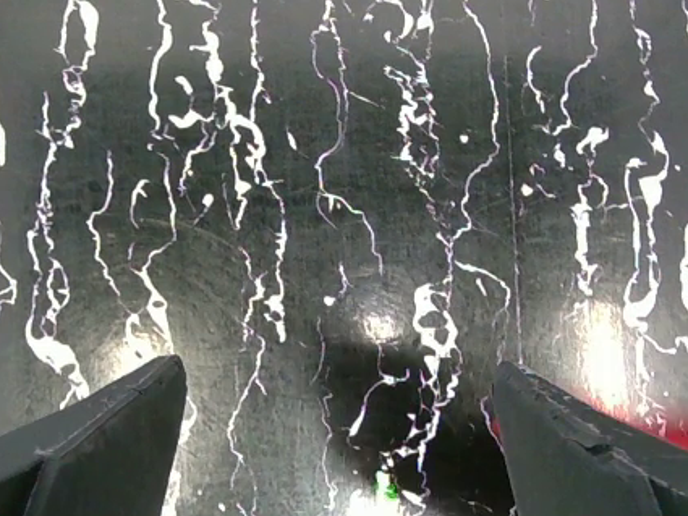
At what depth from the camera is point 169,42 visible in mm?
372

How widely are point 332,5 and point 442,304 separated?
7.43 inches

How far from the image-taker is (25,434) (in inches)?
3.75

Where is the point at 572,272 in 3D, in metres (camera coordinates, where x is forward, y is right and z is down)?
(0.382, 0.139, 0.009)

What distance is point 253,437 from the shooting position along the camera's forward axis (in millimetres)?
357

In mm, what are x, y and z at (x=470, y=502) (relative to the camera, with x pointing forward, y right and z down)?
(365, 75, 145)

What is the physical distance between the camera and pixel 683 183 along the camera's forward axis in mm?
393

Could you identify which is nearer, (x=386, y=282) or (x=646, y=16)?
(x=386, y=282)

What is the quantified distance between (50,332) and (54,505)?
0.975ft

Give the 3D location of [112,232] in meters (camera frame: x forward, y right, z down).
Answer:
(0.360, -0.131, -0.014)

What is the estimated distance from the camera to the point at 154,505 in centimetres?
12.5

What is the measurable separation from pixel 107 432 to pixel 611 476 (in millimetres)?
77

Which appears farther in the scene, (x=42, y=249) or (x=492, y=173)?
(x=492, y=173)

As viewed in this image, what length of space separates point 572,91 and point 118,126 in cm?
27.1

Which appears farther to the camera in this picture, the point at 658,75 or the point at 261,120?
the point at 658,75

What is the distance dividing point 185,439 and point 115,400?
25.8cm

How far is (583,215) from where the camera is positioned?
1.266 ft

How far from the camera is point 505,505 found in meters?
0.366

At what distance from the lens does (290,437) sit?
14.11 inches

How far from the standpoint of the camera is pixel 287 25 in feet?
1.243

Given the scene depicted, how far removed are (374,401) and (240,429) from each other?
7.9 cm
